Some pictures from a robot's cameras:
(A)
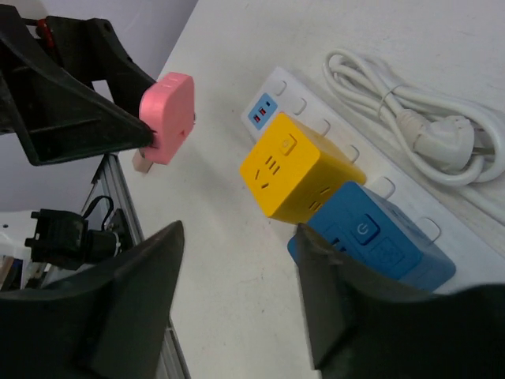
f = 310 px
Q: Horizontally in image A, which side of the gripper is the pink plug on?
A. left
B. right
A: A
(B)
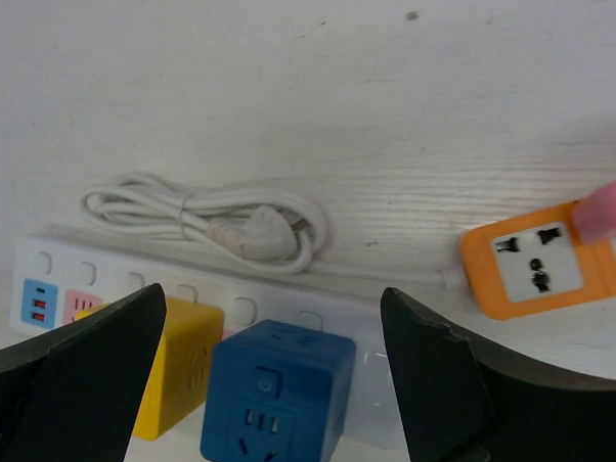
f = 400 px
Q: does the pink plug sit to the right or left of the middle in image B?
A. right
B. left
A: A
